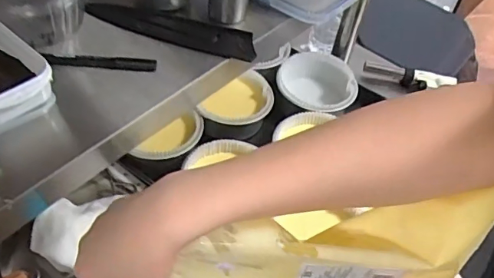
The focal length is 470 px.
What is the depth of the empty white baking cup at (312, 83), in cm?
81.4
